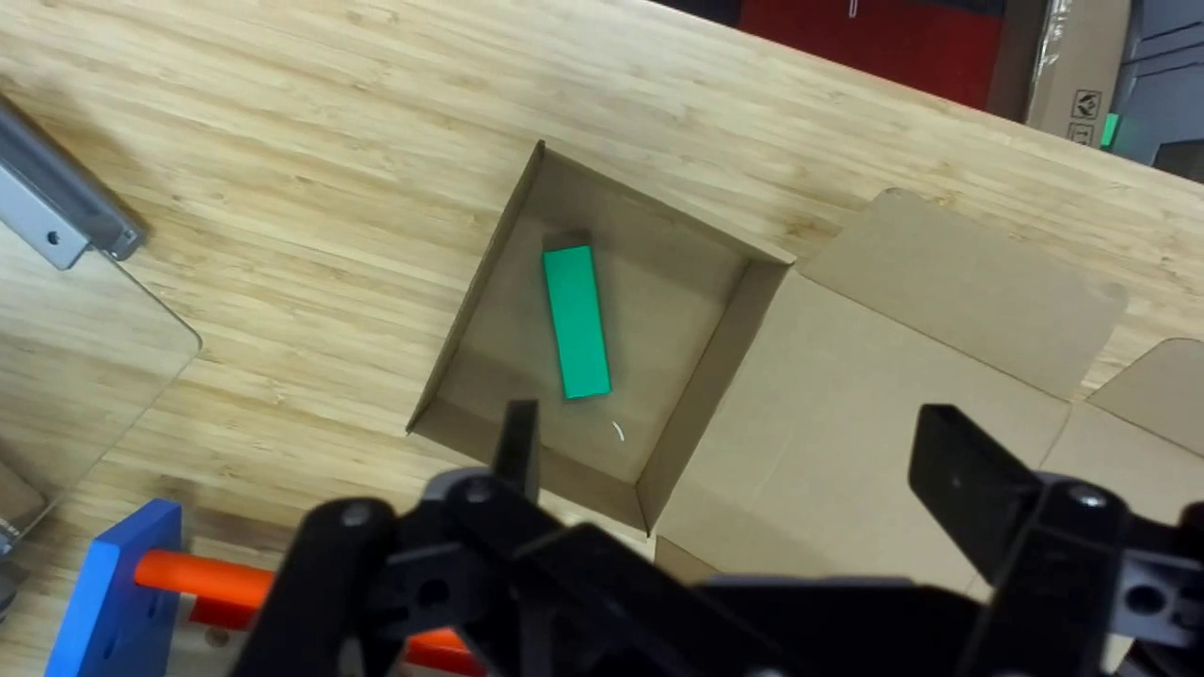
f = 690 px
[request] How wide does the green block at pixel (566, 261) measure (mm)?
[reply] Around 28 millimeters.
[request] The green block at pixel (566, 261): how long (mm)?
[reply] Around 90 millimeters.
